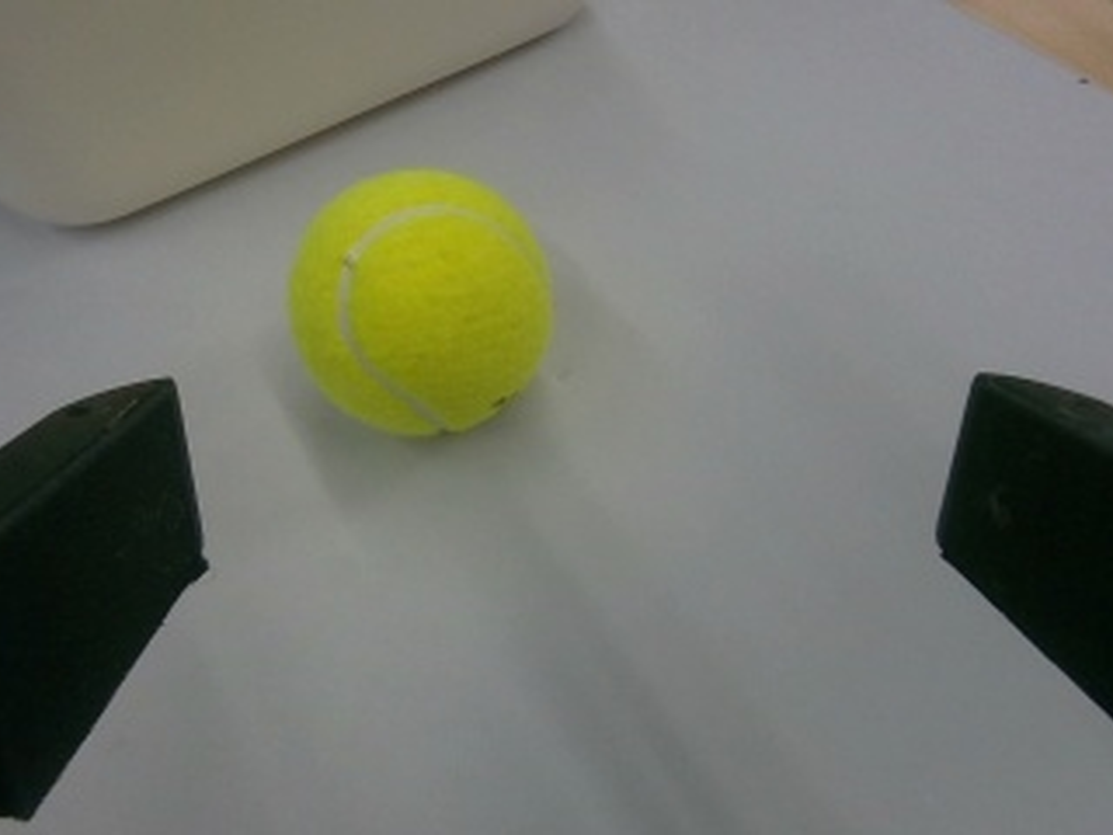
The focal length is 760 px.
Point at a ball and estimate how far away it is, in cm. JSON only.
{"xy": [422, 300], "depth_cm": 16.5}
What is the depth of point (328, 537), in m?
0.20
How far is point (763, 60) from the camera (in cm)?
30.5
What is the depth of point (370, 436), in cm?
21.4
